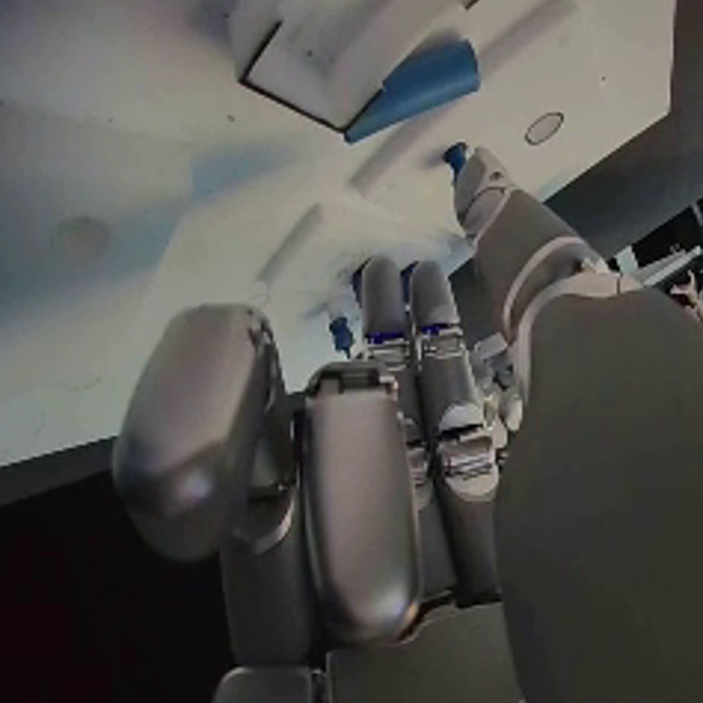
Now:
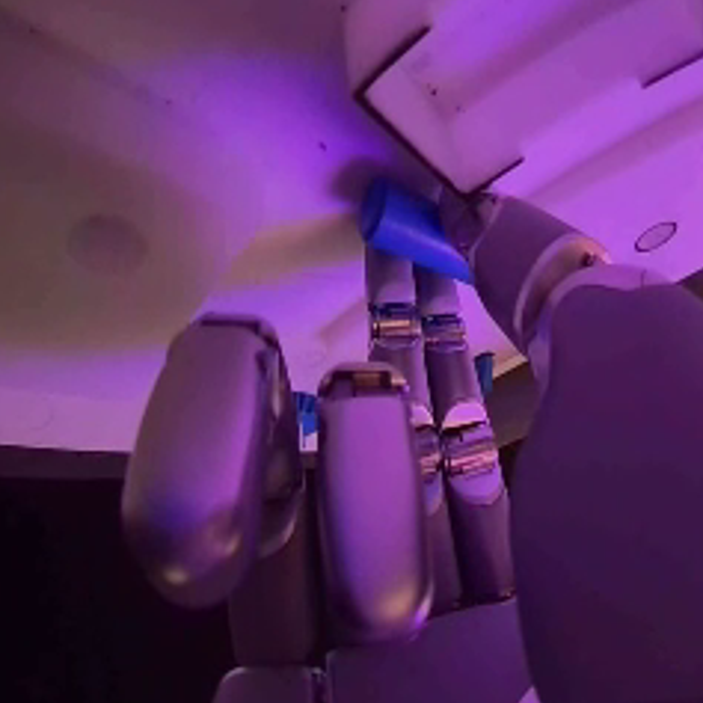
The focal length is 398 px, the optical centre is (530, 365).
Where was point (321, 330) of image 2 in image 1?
[261, 271]
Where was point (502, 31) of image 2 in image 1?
out of view
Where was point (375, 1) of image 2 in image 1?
[247, 5]
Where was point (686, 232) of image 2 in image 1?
[575, 121]
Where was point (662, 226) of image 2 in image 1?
[549, 118]
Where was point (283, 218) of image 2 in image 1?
[211, 183]
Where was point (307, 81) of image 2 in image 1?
[210, 74]
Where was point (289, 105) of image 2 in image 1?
[200, 95]
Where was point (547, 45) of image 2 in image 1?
out of view
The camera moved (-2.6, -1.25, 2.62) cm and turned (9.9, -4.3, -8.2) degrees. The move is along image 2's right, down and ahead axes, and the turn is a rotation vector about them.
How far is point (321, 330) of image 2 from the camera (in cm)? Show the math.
Same point in image 1: (261, 271)
Lens distortion: too large to triangulate
Estimated depth ≈ 16.3 cm
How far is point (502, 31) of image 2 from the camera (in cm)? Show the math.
Same point in image 1: out of view, so can't triangulate
Estimated depth ≈ 8.1 cm
